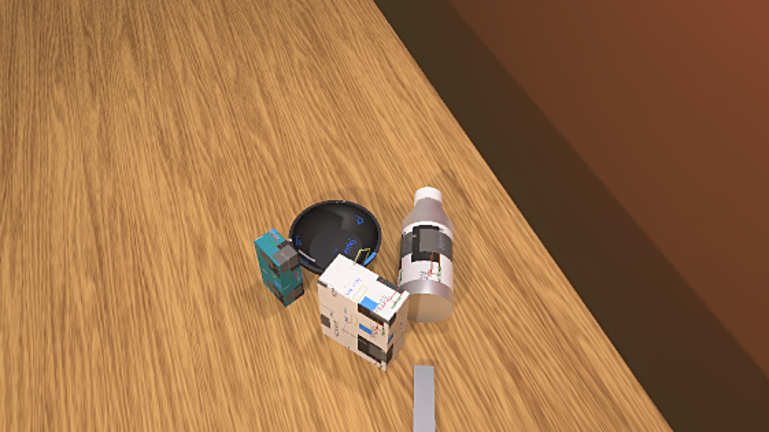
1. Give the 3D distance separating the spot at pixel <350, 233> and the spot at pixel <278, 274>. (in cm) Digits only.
12
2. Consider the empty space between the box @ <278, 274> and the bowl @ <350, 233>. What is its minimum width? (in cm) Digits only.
1
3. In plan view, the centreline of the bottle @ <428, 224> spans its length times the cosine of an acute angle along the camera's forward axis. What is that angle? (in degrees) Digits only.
2
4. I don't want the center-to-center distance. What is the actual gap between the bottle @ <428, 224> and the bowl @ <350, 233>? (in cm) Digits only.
2
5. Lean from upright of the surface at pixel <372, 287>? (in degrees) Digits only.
90
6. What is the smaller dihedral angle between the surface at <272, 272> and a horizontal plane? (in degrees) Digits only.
90
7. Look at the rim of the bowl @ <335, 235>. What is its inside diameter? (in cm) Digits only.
9
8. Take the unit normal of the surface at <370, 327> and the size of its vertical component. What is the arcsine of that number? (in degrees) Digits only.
0
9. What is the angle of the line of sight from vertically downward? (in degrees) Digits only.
39
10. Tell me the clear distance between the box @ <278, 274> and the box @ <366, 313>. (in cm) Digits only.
4
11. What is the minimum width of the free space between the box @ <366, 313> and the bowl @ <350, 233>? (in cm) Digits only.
2
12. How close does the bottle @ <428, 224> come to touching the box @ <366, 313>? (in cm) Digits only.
2
